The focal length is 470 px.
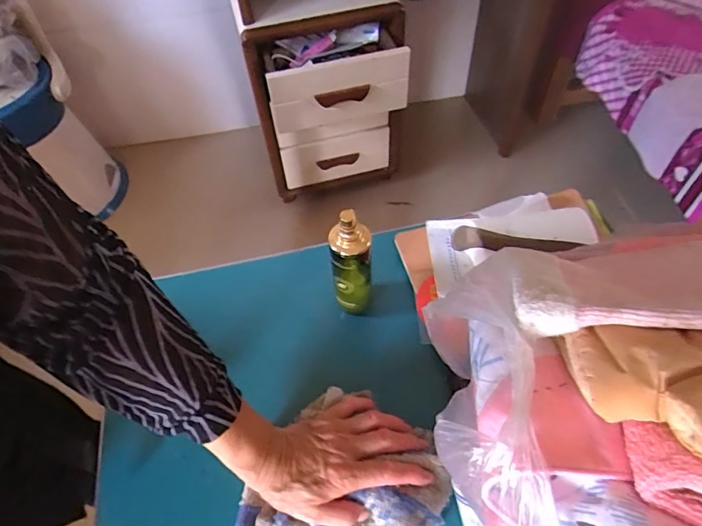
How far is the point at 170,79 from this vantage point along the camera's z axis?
162.7 cm

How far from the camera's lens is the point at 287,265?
2.066ft

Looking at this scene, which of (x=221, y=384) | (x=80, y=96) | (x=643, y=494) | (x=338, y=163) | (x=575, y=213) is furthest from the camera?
(x=80, y=96)

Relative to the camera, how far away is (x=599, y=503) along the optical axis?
217mm

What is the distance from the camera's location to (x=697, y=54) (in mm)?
1133

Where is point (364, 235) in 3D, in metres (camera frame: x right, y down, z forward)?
(0.014, -0.028, 0.481)

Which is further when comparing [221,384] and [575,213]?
[575,213]

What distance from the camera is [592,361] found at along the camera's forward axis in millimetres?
234

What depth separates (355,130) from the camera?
1323 millimetres

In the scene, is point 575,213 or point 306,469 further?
point 575,213

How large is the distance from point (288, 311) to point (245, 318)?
54 mm

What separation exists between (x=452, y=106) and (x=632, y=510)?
5.497 ft

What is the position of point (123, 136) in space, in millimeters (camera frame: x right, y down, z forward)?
(-855, -475, 1772)

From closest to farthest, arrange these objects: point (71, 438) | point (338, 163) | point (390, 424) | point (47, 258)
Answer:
point (47, 258) < point (390, 424) < point (71, 438) < point (338, 163)

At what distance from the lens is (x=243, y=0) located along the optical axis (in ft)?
3.34

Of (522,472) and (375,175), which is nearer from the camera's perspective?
(522,472)

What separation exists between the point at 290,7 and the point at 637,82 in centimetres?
88.5

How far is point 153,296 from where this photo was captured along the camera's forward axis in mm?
368

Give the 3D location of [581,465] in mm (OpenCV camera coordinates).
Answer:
(109, 96, 224)

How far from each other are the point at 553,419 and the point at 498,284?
0.08 meters

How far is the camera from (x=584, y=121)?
5.369 ft

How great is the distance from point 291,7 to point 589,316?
1070mm
